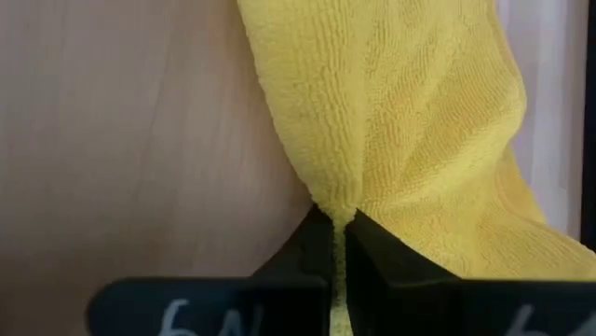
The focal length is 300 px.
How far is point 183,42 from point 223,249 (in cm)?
5.9

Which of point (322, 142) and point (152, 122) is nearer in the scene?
point (152, 122)

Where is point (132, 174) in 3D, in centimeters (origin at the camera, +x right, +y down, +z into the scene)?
(-4.2, 0.2, 7.5)

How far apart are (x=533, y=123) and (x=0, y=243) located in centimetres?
26.5

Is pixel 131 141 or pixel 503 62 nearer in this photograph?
pixel 131 141

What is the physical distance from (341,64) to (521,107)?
4.65 inches

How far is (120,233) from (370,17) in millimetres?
115

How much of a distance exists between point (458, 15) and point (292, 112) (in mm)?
116

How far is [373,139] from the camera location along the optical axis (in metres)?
0.121

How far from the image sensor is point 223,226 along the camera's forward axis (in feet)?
0.288

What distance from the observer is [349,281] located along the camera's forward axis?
7.8 centimetres

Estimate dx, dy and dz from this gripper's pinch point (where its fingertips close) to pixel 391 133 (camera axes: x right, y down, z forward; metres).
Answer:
(0.028, -0.032, 0.016)

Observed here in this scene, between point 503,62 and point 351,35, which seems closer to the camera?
point 351,35

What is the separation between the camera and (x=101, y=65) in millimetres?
72

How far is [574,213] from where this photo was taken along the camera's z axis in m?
0.238

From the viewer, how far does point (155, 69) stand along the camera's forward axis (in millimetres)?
78

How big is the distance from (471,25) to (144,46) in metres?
0.160

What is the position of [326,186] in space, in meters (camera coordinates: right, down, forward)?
(0.009, 0.006, 0.100)

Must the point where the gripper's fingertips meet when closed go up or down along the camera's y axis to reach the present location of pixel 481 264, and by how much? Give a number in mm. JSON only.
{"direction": "down", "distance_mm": 27}

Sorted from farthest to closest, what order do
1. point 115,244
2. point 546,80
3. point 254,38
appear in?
point 546,80, point 254,38, point 115,244

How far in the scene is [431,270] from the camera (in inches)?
2.41

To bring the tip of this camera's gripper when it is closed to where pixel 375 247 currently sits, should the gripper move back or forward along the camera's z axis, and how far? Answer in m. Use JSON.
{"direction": "back", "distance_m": 0.039}

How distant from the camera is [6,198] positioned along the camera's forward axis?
2.48 inches

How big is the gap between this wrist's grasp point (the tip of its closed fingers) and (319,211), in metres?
0.016

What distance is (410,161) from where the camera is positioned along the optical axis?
130 mm

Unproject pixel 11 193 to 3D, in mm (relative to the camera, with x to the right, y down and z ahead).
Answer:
(-61, 6, 63)

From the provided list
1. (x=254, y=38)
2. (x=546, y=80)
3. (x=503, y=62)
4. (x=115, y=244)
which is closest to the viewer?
(x=115, y=244)
